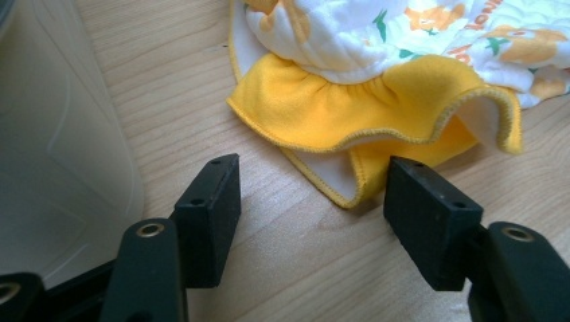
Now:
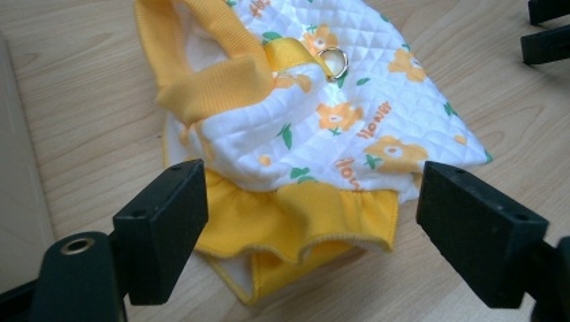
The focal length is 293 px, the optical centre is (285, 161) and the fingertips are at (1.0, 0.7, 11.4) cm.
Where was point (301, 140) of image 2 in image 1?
[394, 37]
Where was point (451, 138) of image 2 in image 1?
out of view
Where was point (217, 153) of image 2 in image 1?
[313, 27]
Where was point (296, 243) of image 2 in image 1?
[421, 120]
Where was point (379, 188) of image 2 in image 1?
[498, 84]
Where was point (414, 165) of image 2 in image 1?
[552, 49]
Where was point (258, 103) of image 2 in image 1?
out of view
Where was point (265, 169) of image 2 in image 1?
[369, 48]
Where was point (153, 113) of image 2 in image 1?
[216, 24]
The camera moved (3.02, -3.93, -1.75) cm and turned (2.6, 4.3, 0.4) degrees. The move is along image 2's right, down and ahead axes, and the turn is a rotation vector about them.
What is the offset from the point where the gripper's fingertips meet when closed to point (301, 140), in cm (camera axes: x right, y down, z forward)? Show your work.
Same point in image 1: (394, 37)
Lens distortion: small
Without the rotation = (394, 37) rotated by (-2.6, -4.3, -0.4) degrees = (367, 55)
Parallax in y = 55 - 140 = -85 px
Pixels from centre = 55 - 161 = -106 px
Depth = (focal length * move down - pixels from centre * move ahead) / parallax = (293 * (-3.93) - (-106) * (-1.75)) / (-85) = (-1151.49 - 185.5) / (-85) = -1336.99 / (-85) = 15.7 cm
Right of the camera = (x - centre x) * depth / focal length = (301 - 285) * 15.7 / 293 = 0.9 cm
Down from the camera = (y - centre y) * depth / focal length = (140 - 161) * 15.7 / 293 = -1.1 cm
Offset = (right, down, depth) - fingertips = (0.9, -1.1, 15.7) - (1.0, 0.7, 11.4) = (-0.1, -1.8, 4.3) cm
Between the fingers? no
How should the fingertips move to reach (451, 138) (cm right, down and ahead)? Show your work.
Same point in image 1: out of view, so can't triangulate
Estimated depth ~ 14.8 cm
Right of the camera = (x - centre x) * depth / focal length = (451 - 285) * 14.8 / 293 = 8.4 cm
Down from the camera = (y - centre y) * depth / focal length = (138 - 161) * 14.8 / 293 = -1.2 cm
Offset = (right, down, depth) - fingertips = (8.4, -1.2, 14.8) - (1.0, 0.7, 11.4) = (7.4, -1.9, 3.4) cm
Between the fingers? no
